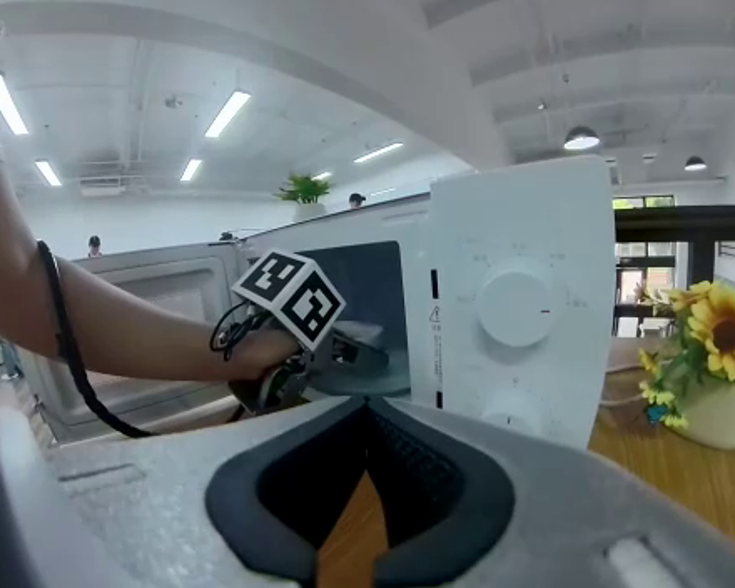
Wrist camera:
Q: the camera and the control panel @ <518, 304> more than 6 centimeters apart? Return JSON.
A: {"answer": true}
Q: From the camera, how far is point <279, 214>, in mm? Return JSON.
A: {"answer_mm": 5672}
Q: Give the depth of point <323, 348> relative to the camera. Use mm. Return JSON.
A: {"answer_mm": 256}
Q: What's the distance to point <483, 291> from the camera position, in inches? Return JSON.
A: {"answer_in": 5}
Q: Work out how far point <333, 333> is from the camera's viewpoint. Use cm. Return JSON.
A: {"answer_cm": 27}
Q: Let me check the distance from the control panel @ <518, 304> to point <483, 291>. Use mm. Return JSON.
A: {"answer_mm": 18}
